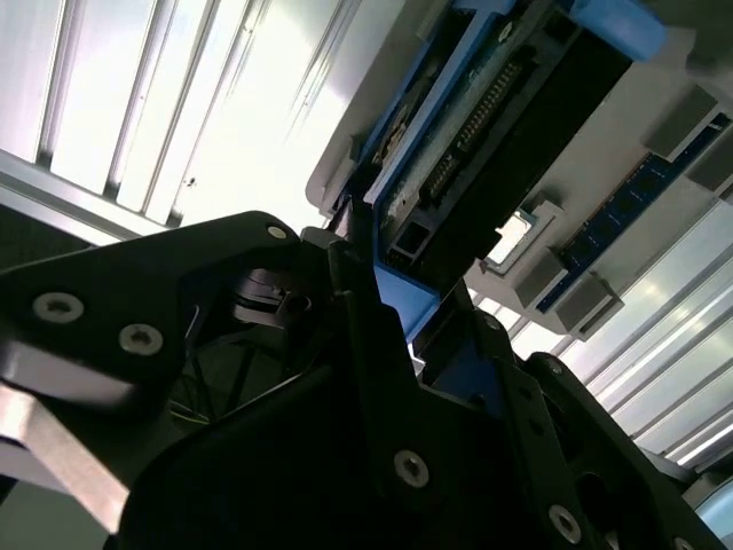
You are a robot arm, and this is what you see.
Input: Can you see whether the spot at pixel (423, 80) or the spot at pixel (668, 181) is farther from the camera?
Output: spot at pixel (668, 181)
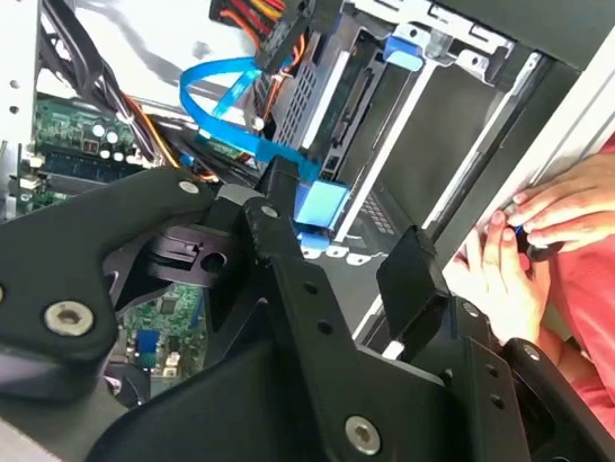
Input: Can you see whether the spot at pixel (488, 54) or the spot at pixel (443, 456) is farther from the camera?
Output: spot at pixel (488, 54)
